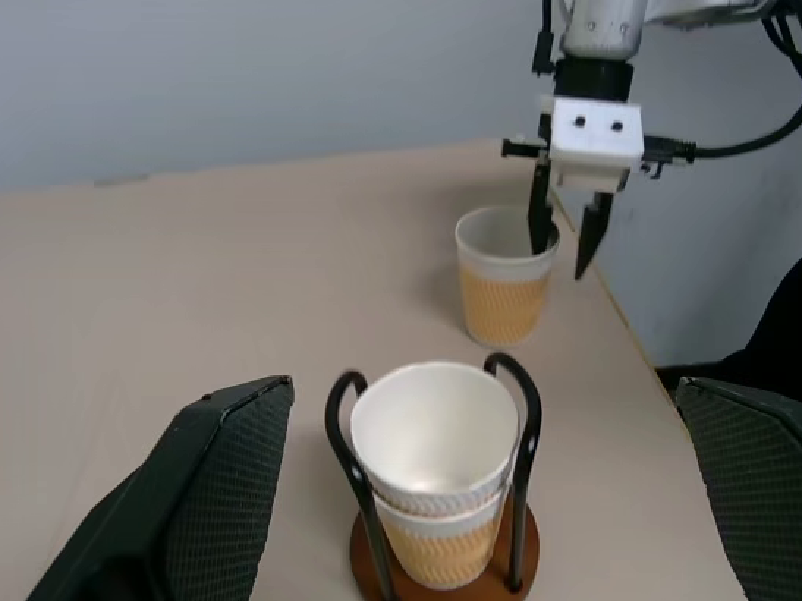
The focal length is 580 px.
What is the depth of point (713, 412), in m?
0.092
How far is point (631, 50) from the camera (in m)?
0.334
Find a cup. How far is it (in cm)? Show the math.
Position in the image: (505, 279)
Edges: (461, 277), (549, 277)
Size in pixels = 549 - 461 = 88 px
Physical size ≈ 6.0 cm
Distance = focal length · physical size / size in pixels = 580 · 6.0 / 88 = 39.5 cm
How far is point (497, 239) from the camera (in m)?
0.433
